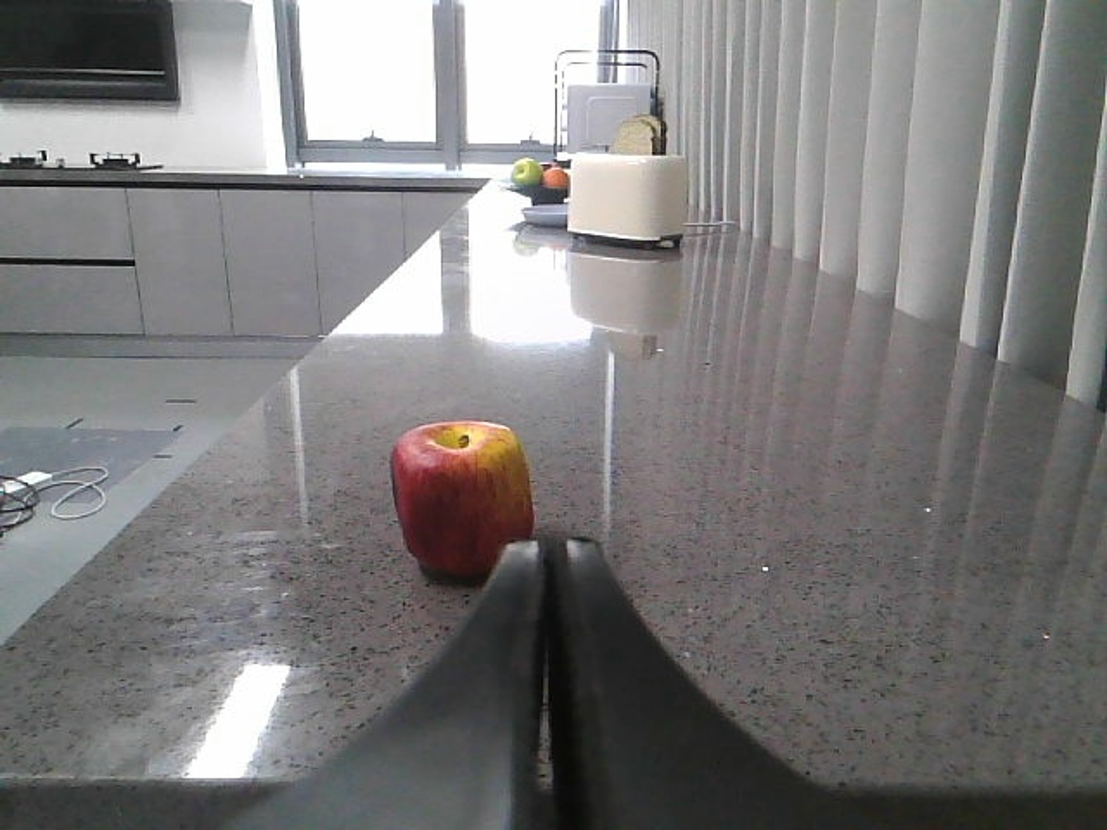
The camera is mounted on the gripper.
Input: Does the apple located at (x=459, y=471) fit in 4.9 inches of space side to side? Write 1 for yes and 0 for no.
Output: 1
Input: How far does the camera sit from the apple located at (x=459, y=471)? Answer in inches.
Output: 15.3
